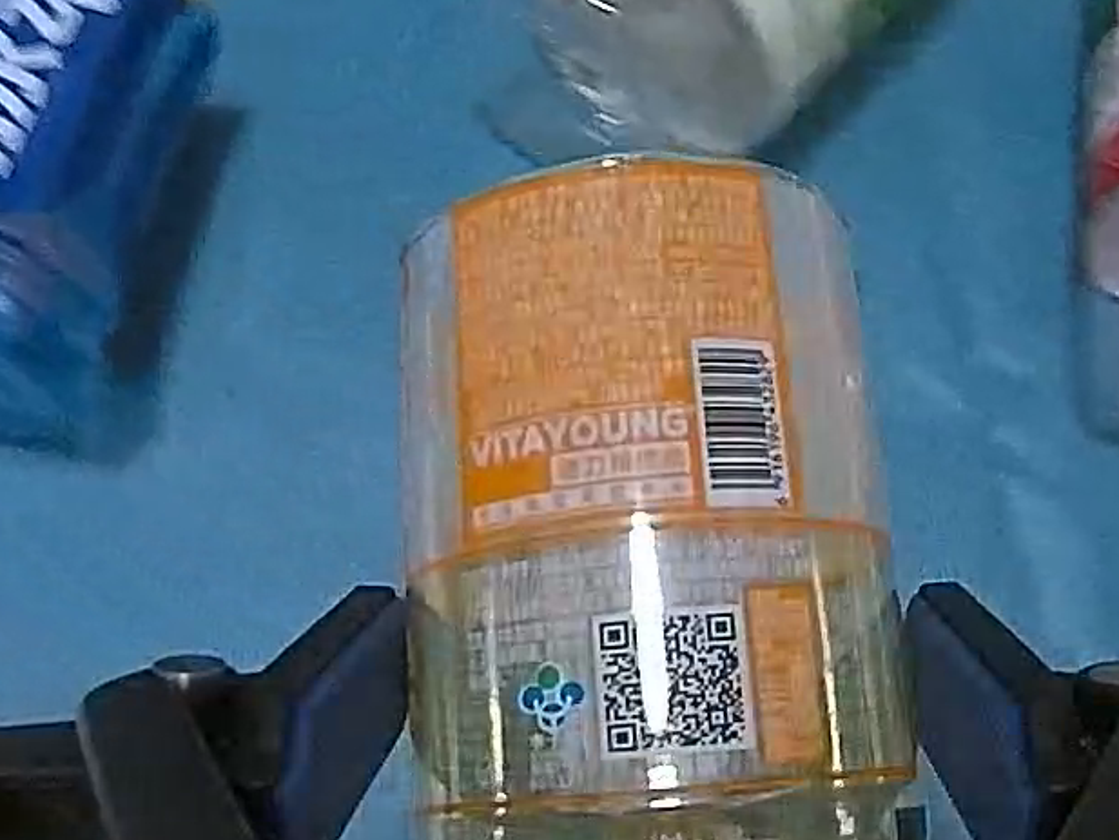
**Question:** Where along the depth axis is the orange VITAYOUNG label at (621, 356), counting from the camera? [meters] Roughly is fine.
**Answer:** 0.14 m, roughly.

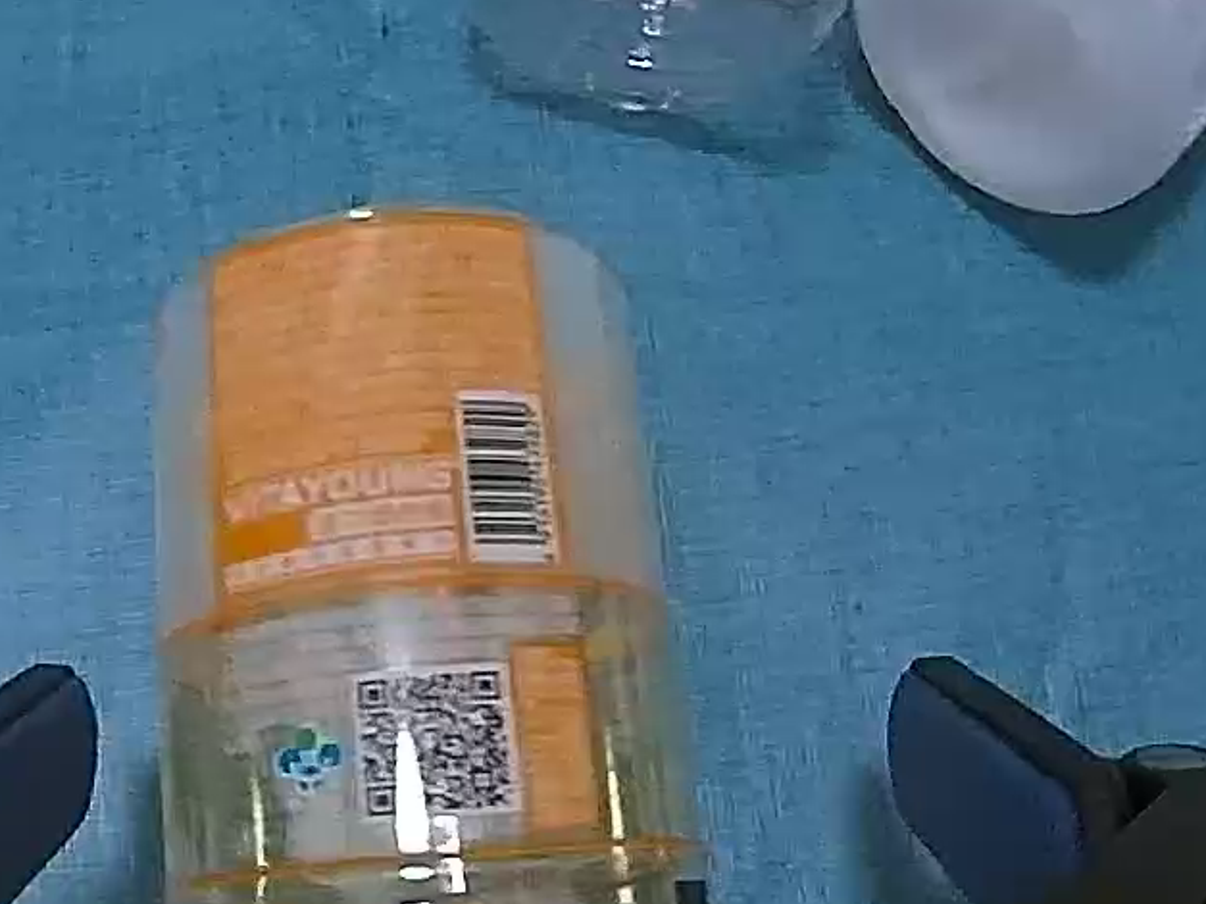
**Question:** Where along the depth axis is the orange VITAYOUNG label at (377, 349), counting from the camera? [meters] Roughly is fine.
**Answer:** 0.15 m, roughly.

